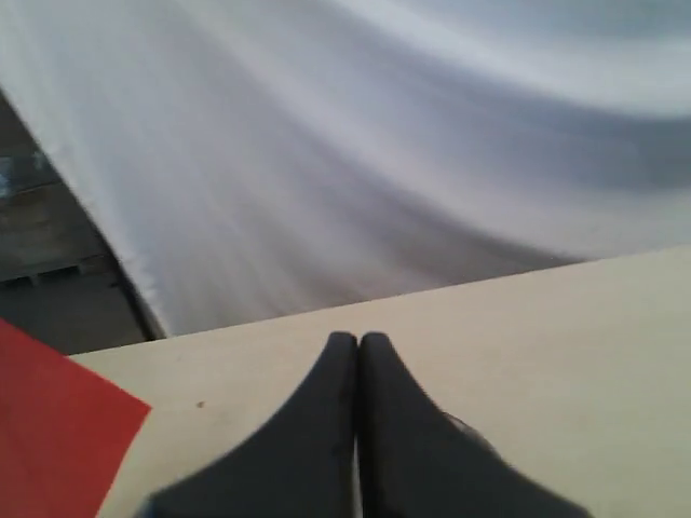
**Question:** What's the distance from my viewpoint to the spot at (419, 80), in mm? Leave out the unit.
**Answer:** 1036

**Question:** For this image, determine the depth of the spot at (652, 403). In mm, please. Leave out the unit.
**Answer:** 424

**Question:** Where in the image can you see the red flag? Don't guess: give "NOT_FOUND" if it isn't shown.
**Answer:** (53, 432)

